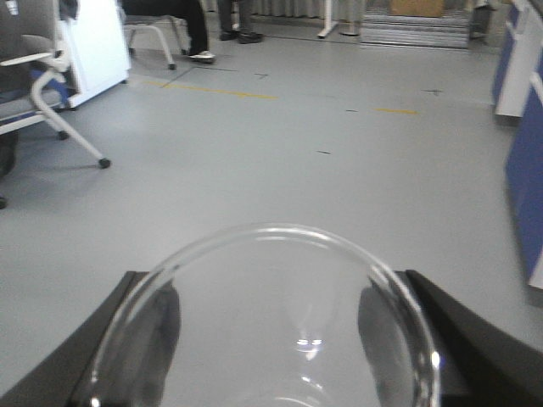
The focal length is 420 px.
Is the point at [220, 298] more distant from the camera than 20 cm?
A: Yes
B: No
B

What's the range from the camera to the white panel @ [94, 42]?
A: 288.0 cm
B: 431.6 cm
A

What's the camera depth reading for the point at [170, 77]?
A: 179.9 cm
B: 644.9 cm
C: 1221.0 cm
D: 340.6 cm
D

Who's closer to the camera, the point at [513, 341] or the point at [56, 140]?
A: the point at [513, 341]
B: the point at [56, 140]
A

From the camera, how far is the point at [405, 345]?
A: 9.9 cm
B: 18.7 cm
A

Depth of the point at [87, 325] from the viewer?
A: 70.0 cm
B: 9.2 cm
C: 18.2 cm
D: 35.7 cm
B

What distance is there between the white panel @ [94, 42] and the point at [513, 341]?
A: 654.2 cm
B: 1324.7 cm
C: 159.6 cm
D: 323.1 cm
D

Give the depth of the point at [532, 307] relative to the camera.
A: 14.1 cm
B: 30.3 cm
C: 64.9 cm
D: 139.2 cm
D

